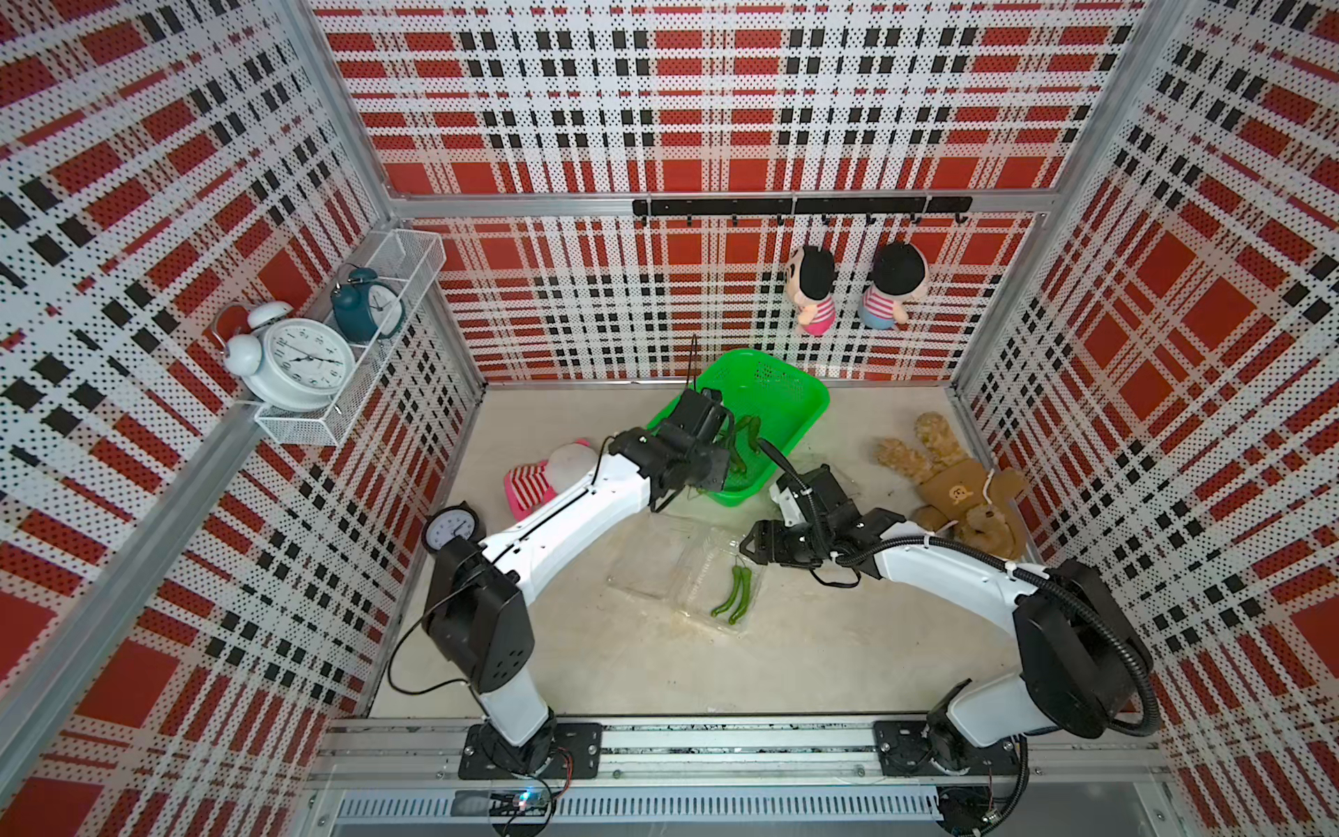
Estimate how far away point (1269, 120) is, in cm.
59.7
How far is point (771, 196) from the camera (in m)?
0.912
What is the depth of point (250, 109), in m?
0.653
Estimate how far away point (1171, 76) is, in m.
0.719
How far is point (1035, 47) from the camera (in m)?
0.753
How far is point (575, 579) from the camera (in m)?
0.922
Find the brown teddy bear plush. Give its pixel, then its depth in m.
(970, 501), 0.933 m
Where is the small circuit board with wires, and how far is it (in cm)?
(505, 803), 73.1 cm
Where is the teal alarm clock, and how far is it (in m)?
(365, 307), 0.723 m
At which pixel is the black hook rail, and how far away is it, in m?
(780, 209), 0.904 m
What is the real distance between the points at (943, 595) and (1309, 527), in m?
0.413
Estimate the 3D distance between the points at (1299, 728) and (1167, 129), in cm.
78.1
